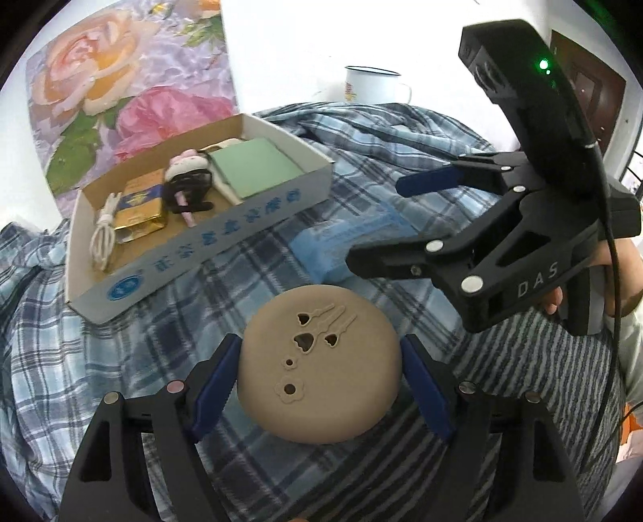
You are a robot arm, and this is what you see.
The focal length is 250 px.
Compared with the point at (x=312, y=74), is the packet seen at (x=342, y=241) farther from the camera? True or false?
False.
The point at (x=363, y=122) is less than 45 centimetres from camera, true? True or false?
True.
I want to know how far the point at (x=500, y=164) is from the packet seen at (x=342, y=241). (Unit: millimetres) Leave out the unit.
125
